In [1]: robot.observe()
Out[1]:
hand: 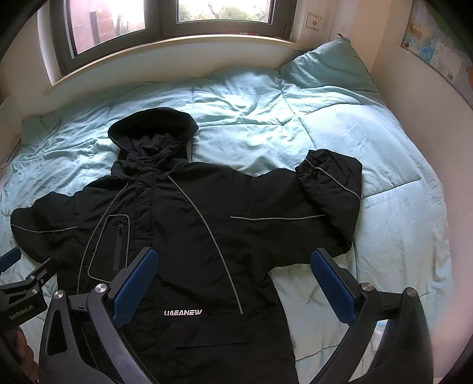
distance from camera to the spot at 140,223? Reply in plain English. Around 37.8 cm.
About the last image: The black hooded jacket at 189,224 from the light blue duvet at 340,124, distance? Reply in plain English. 51.5 cm
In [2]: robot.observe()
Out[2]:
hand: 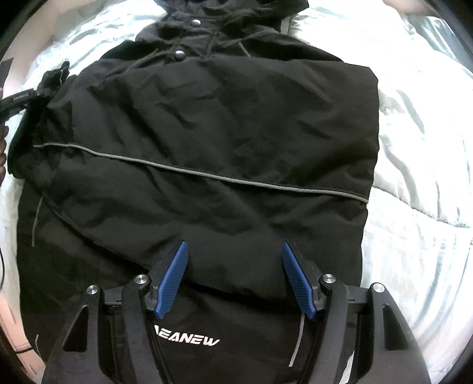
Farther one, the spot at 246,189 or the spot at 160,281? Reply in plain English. Probably the spot at 246,189.
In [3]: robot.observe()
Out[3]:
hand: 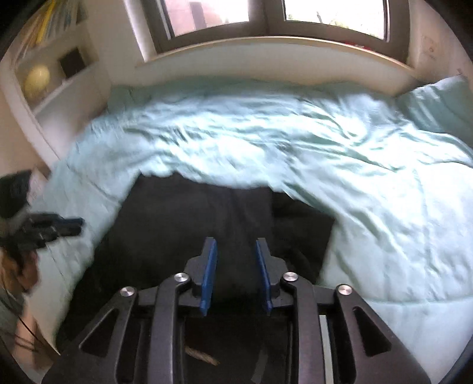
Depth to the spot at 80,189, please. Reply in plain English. Close to 46.0 cm.
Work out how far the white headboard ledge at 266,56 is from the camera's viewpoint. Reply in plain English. It's about 52.0 cm away.
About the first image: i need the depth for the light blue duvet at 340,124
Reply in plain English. Close to 46.7 cm.
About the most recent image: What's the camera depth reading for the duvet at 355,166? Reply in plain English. It's roughly 37.2 cm from the lens.
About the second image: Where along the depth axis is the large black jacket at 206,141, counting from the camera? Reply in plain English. 15.3 cm, roughly.
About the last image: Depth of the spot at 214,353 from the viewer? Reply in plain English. Roughly 20.0 cm.
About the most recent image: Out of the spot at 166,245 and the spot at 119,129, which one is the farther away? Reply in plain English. The spot at 119,129 sits farther back.
